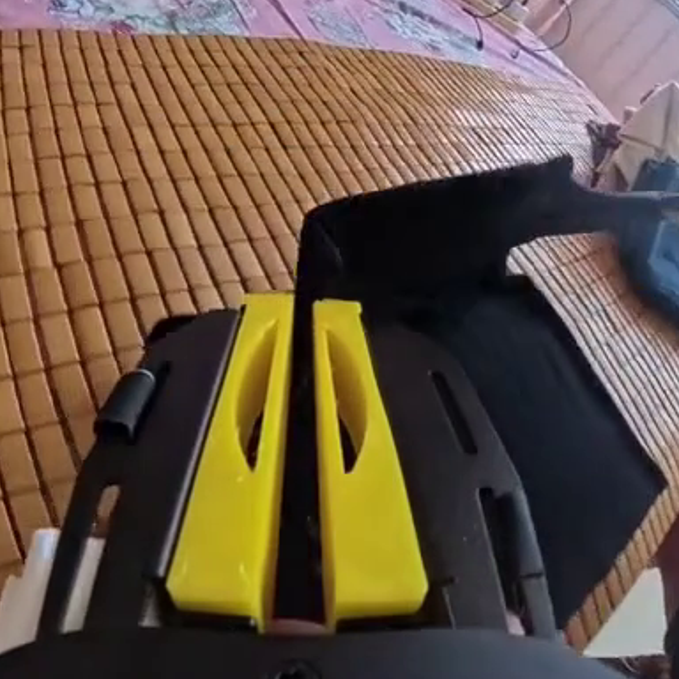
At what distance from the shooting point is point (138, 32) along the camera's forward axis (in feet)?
1.765

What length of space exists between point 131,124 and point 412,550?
0.501 meters

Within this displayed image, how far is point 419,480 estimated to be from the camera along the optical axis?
3.12 inches

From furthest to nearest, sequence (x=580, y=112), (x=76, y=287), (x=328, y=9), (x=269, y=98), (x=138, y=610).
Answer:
(x=580, y=112)
(x=328, y=9)
(x=269, y=98)
(x=76, y=287)
(x=138, y=610)

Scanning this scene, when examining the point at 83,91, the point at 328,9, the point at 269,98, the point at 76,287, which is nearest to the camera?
the point at 76,287

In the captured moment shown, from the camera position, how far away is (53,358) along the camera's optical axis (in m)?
0.310

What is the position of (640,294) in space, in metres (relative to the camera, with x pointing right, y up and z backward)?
(0.501, 0.065, -0.743)

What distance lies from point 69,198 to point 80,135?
0.086 meters

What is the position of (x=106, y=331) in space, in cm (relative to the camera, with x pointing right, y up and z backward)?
(-16.9, 0.4, -33.9)

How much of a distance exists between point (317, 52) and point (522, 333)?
1.673 feet

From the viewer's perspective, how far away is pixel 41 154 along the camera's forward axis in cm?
37.6

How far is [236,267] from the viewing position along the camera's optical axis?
16.62 inches

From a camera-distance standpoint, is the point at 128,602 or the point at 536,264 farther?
the point at 536,264

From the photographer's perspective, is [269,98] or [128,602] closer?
[128,602]

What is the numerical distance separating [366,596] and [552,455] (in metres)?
0.464

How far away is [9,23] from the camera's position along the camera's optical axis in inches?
17.40

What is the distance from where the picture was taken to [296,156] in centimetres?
53.4

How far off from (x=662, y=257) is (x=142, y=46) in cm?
82.9

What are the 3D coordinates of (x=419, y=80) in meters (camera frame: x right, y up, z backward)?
(0.145, 0.444, -0.784)

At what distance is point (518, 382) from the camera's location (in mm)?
498

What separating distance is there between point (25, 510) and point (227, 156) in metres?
0.380

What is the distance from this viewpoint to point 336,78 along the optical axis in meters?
0.659

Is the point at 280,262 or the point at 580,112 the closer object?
the point at 280,262
